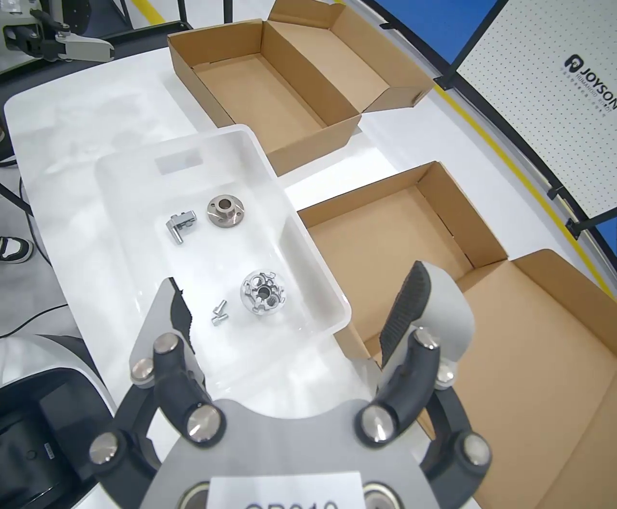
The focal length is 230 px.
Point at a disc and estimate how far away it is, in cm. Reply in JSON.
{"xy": [263, 293], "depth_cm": 30.2}
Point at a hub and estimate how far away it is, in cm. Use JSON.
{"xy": [225, 212], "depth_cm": 34.7}
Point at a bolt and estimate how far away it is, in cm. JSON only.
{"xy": [220, 307], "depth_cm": 31.7}
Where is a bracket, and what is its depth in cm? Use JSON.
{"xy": [179, 225], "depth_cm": 33.7}
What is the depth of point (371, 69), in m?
0.521
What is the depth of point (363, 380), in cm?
32.5
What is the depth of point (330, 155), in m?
0.444
